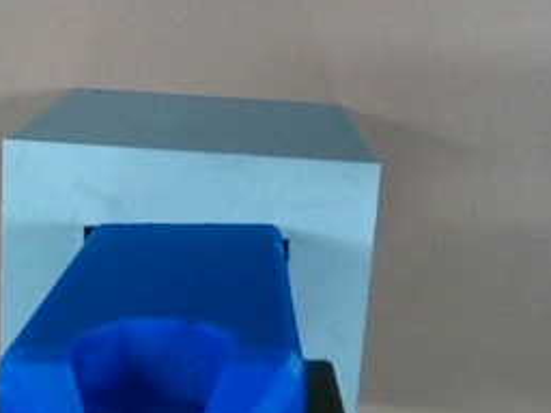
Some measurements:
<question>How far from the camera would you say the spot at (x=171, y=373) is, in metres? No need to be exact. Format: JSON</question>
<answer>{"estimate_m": 0.14}</answer>
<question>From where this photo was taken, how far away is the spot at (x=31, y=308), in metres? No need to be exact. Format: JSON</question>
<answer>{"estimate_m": 0.21}</answer>
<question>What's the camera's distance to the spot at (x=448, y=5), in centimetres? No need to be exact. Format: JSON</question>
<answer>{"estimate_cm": 27}</answer>
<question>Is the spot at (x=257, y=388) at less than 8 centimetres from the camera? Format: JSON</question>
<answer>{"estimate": false}</answer>
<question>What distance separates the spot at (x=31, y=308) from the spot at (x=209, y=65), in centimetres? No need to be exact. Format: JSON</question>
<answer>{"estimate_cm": 10}</answer>
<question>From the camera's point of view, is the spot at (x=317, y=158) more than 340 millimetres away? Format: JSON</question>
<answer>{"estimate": false}</answer>
